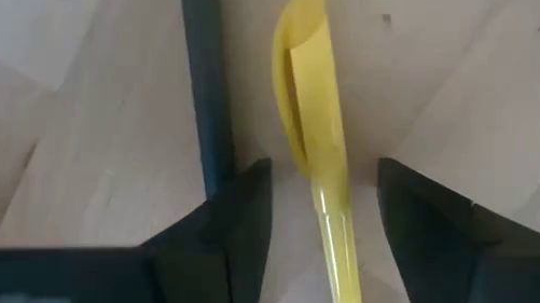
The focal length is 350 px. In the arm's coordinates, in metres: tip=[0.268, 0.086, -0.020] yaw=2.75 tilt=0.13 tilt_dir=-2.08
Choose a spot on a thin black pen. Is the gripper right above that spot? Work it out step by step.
Thin black pen: at (203, 57)
Where the gripper would land: (320, 178)
Offset right in the image ~ -0.033 m
Offset up in the image ~ 0.038 m
Image right, in the arm's axes = (cos(yaw), sin(yaw)) = (cos(2.75), sin(2.75)) = (-0.924, 0.382)
Image up, in the arm's axes = (-sin(yaw), cos(yaw)) = (-0.382, -0.924)
Move = offset right * image right + offset up * image up = -0.033 * (-0.924, 0.382) + 0.038 * (-0.382, -0.924) = (0.016, -0.048) m
New position = tip + move = (0.268, 0.086) + (0.016, -0.048) = (0.284, 0.038) m
Length of the move = sqrt(0.016**2 + (-0.048)**2) = 0.051 m
Lined up (within 0.02 m)? 0.051 >= 0.02, so no
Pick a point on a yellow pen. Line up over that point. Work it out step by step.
Yellow pen: at (315, 122)
Where the gripper would land: (320, 178)
Offset right in the image ~ -0.003 m
Offset up in the image ~ 0.021 m
Image right, in the arm's axes = (cos(yaw), sin(yaw)) = (cos(2.75), sin(2.75)) = (-0.924, 0.382)
Image up, in the arm's axes = (-sin(yaw), cos(yaw)) = (-0.382, -0.924)
Move = offset right * image right + offset up * image up = -0.003 * (-0.924, 0.382) + 0.021 * (-0.382, -0.924) = (-0.005, -0.021) m
New position = tip + move = (0.268, 0.086) + (-0.005, -0.021) = (0.263, 0.065) m
Length of the move = sqrt((-0.005)**2 + (-0.021)**2) = 0.022 m
Lined up before moving (within 0.02 m)? 0.022 >= 0.02, so no
